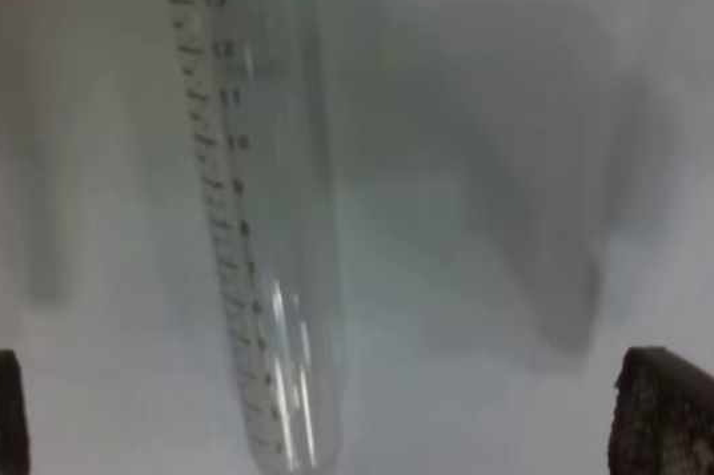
- how far the test tube @ (x=259, y=144) from gripper fingers
- 4.3 cm
